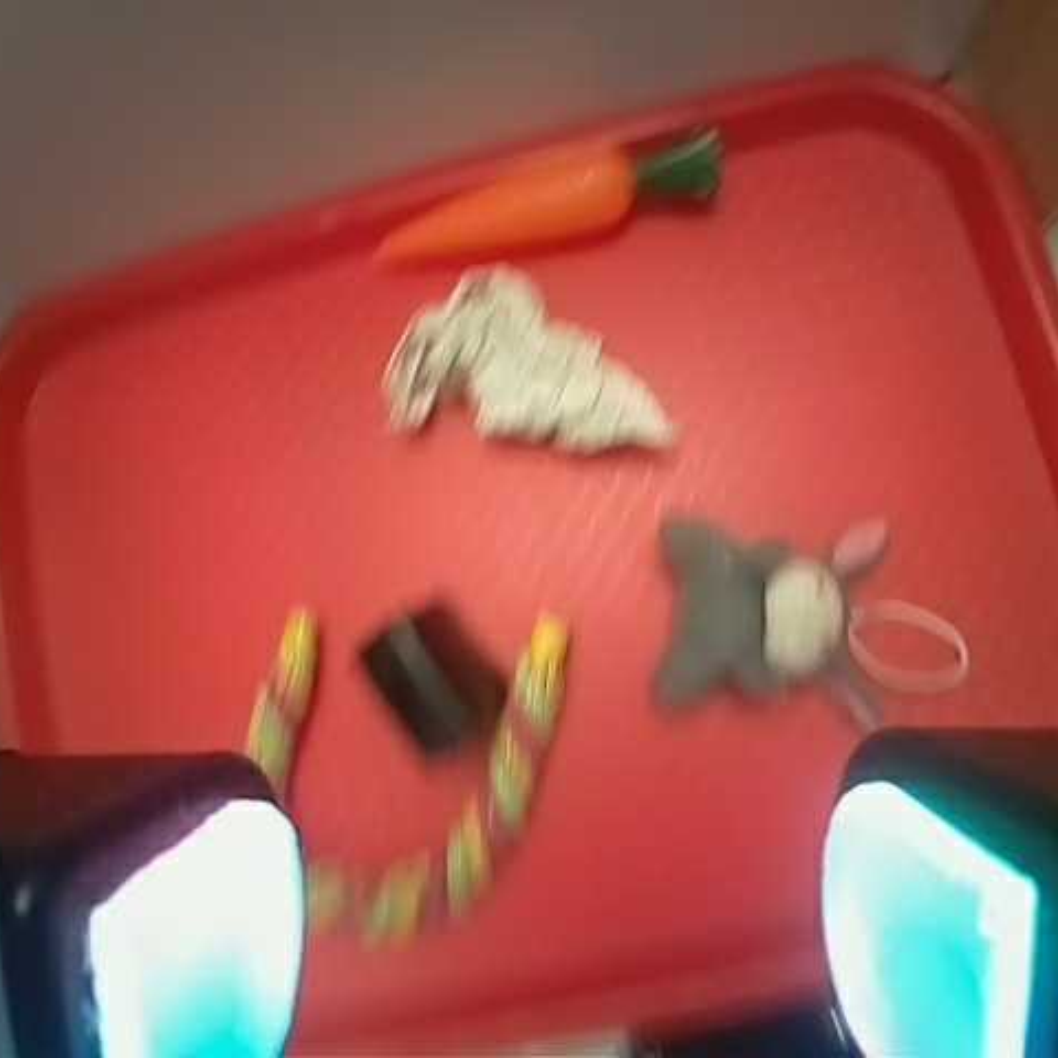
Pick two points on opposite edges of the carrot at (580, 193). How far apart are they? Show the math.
Actual size ≈ 12.0 cm
Opposite edges: (401, 225), (716, 170)
Size in the image = √((716 − 401)² + (225 − 170)²) = 320 px
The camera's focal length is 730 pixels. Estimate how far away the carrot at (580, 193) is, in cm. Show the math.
Distance = focal length × actual size ÷ size in the image = 730 × 12.0 ÷ 320 = 27.4 cm
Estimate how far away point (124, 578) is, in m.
0.279
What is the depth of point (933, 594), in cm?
24.8
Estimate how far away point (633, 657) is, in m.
0.256
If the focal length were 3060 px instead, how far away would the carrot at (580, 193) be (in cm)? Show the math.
Distance = focal length × actual size ÷ size in the image = 3060 × 12.0 ÷ 320 = 114.8 cm
